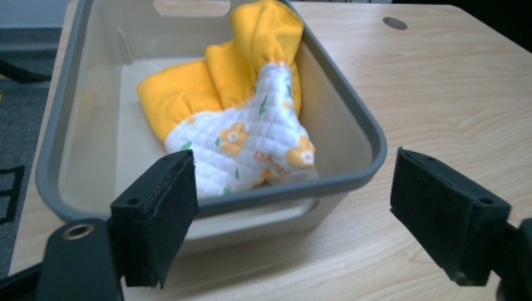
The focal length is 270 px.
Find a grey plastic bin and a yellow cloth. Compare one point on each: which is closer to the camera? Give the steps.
Grey plastic bin: pixel (128, 42), depth ≈ 30.3 cm
Yellow cloth: pixel (210, 84), depth ≈ 26.2 cm
Depths: 26.2 < 30.3
Closer: yellow cloth
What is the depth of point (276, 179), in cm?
20.3
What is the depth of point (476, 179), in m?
0.291
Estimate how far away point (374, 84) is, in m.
0.376
